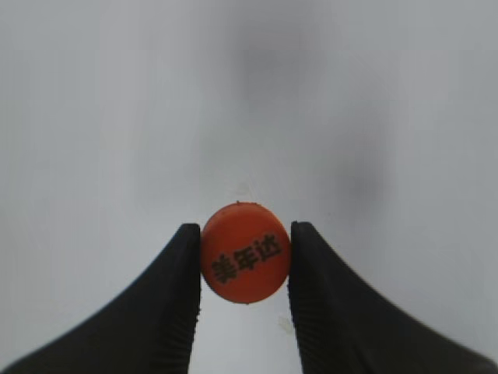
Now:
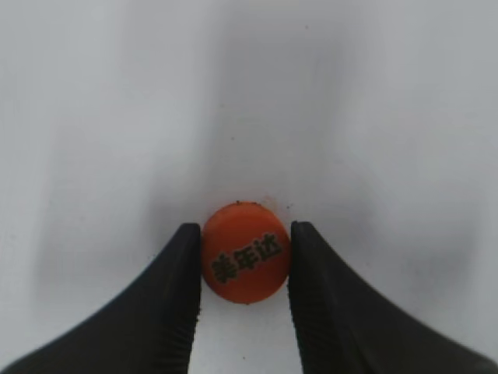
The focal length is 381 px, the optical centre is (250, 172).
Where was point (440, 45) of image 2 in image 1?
[338, 80]
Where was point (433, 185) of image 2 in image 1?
[346, 161]
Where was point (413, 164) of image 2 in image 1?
[333, 150]
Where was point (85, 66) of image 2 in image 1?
[139, 120]
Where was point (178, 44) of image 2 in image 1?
[188, 101]
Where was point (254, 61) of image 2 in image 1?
[233, 104]
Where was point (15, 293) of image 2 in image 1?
[115, 253]
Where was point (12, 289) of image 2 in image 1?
[113, 251]
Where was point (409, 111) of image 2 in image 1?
[326, 120]
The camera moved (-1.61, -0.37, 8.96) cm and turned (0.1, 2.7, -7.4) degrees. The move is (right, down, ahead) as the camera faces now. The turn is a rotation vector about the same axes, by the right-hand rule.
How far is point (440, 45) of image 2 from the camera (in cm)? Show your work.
Same point in image 1: (338, 80)
Lens distortion: small
With the camera's turn undone = (338, 80) rotated by (-0.1, -2.7, 7.4) degrees = (330, 92)
Disparity in x = 330 - 440 = -110 px
Pixels from centre = 330 - 250 = 80 px
Depth = (focal length * move right - pixels from centre * move ahead) / disparity = (381 * (-1.61) - 80 * 8.96) / (-110) = (-613.41 - 716.8) / (-110) = -1330.21 / (-110) = 12.1 cm
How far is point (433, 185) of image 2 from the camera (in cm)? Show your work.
Same point in image 1: (346, 161)
Lens distortion: small
With the camera's turn undone = (346, 161) rotated by (-0.1, -2.7, 7.4) degrees = (328, 173)
Disparity in x = 328 - 433 = -105 px
Pixels from centre = 328 - 250 = 78 px
Depth = (focal length * move right - pixels from centre * move ahead) / disparity = (381 * (-1.61) - 78 * 8.96) / (-105) = (-613.41 - 698.88) / (-105) = -1312.29 / (-105) = 12.5 cm
